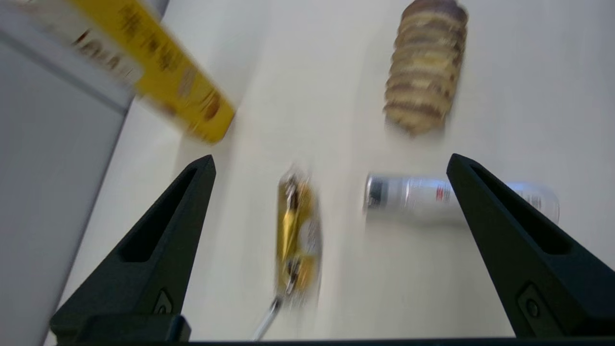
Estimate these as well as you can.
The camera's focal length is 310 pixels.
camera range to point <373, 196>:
28.9cm
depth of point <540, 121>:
29.5cm
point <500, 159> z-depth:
29.3cm
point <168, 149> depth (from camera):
38.7cm
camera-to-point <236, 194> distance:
34.7cm
